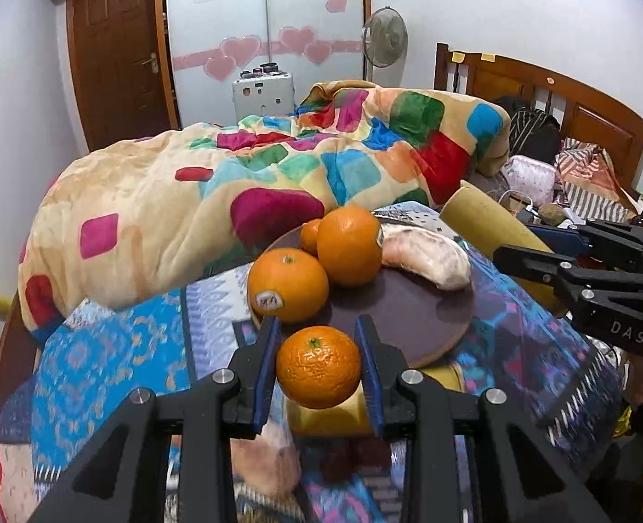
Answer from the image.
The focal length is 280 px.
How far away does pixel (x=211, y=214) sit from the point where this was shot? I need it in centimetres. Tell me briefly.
Roughly 40.6 cm from the viewpoint.

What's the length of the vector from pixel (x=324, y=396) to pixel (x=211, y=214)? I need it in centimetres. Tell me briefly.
Roughly 37.8 cm in a straight line.

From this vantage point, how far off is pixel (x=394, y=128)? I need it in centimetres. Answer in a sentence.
The depth is 67.9 cm.

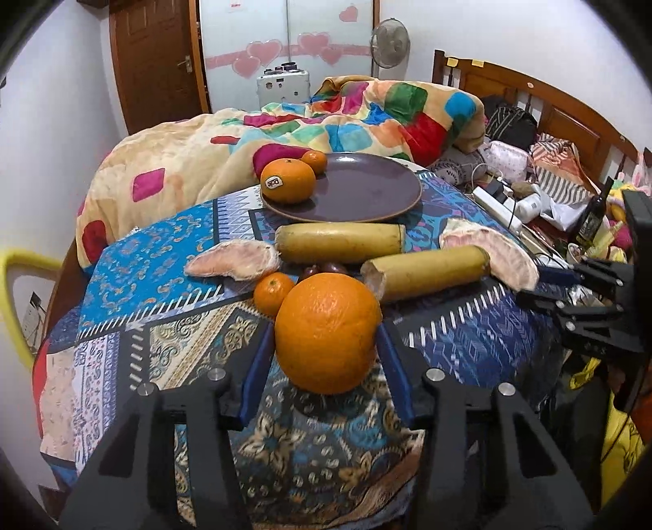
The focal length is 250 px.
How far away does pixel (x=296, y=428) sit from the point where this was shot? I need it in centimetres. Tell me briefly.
Roughly 12.5 cm from the viewpoint.

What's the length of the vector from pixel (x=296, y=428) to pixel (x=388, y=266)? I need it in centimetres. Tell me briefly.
Roughly 12.2 cm in a straight line.

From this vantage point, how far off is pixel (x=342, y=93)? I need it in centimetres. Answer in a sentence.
The depth is 87.2 cm.

